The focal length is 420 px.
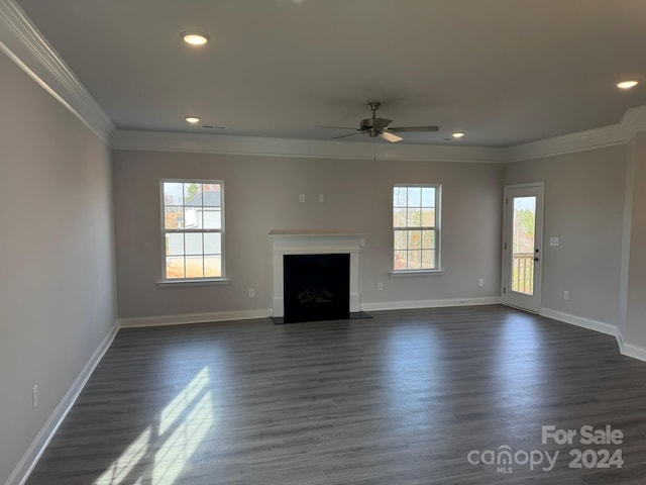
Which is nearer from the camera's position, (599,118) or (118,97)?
(118,97)

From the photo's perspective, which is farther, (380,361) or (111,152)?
(111,152)

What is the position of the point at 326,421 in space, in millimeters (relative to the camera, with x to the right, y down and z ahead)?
(26, 1327, 3135)

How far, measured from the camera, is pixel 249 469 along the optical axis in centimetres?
254

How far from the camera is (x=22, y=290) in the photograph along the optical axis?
2432mm

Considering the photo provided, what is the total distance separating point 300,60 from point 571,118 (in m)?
3.55

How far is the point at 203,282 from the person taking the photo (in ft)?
19.8

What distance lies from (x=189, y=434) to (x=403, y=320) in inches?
151

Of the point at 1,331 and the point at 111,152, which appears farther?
the point at 111,152

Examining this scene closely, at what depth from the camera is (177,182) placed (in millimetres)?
5957

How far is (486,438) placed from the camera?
9.51 ft

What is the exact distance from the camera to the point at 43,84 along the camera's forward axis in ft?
9.35

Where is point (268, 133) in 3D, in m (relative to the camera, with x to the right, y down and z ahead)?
(-0.74, -1.49, 5.81)

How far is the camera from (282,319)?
616 centimetres

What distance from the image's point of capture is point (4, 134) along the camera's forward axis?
2.20m

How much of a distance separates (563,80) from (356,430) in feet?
10.6

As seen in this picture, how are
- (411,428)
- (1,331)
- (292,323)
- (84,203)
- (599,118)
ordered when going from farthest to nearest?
(292,323)
(599,118)
(84,203)
(411,428)
(1,331)

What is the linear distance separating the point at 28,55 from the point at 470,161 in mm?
6207

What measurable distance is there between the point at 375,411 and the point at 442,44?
2.68m

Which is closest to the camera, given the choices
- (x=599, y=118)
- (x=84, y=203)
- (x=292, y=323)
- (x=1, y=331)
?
(x=1, y=331)

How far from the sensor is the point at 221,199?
6.12 m

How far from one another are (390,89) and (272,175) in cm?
289

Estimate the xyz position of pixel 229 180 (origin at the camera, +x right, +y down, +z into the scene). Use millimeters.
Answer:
(-1344, -894, 6094)
